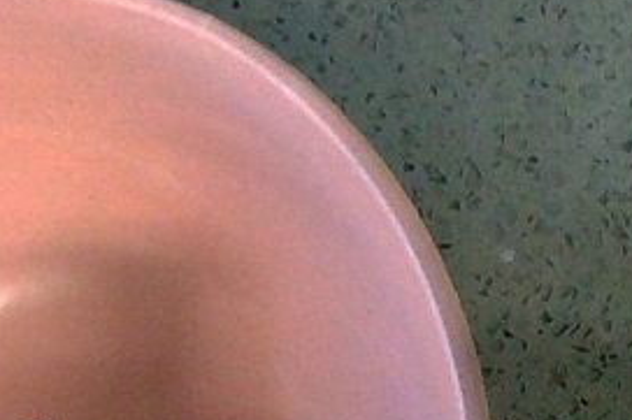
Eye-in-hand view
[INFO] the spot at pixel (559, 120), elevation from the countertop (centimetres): 0.0
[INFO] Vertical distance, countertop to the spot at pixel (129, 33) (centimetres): 5.7
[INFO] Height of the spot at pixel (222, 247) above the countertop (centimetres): 1.8
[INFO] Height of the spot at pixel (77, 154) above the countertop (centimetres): 2.6
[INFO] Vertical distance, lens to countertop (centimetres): 15.6
